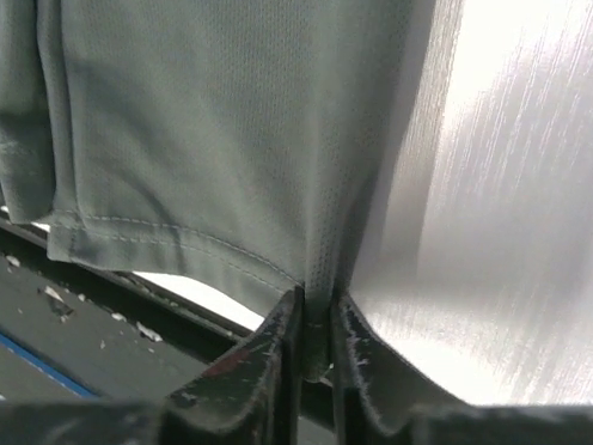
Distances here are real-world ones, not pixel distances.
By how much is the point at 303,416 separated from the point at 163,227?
8.2 cm

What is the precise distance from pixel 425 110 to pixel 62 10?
12.0cm

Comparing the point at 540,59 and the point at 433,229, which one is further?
the point at 433,229

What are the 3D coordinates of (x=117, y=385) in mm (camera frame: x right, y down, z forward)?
(-85, 78, 250)

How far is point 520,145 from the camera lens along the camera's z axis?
0.356 ft

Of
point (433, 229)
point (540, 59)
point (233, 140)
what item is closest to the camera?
point (540, 59)

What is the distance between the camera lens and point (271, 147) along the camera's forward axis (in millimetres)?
143

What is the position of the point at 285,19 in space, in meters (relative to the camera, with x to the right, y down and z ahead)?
(-0.003, -0.050, 0.128)

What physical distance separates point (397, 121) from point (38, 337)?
9.32 inches

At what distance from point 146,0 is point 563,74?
113 mm

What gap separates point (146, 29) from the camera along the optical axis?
0.15 m

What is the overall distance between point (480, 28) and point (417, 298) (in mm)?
69

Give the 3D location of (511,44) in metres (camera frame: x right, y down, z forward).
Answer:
(0.044, -0.036, 0.103)

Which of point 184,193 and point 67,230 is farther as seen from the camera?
point 67,230

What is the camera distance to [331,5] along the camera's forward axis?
0.12 metres

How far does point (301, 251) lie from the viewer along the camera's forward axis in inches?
5.89

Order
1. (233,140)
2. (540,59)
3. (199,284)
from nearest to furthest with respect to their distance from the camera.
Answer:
(540,59)
(233,140)
(199,284)

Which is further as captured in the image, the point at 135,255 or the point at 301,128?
the point at 135,255

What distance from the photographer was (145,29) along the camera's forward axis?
154 millimetres

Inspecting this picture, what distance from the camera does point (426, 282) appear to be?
13.3cm

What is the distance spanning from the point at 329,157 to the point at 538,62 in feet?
0.17

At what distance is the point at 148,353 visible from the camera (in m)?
0.23

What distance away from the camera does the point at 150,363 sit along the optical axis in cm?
22.7
